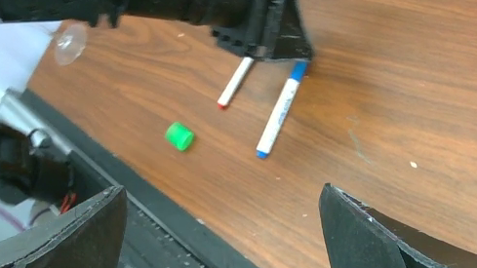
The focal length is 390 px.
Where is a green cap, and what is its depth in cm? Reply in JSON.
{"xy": [179, 136], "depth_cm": 47.4}
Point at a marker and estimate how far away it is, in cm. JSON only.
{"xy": [277, 118], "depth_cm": 42.0}
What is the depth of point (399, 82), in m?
0.371
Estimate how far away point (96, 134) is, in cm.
58.0
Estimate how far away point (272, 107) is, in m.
0.436
